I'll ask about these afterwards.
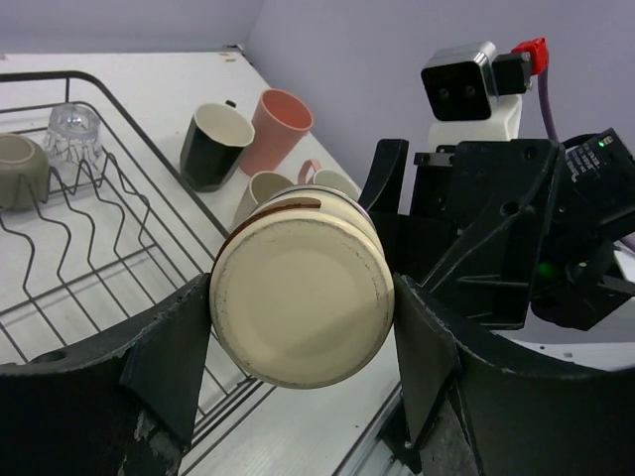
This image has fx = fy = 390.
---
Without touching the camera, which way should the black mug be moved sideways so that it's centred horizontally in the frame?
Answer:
right
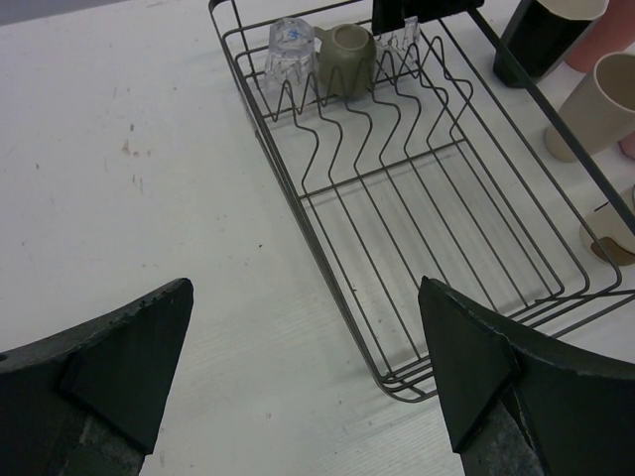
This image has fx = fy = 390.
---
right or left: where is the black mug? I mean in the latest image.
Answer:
right
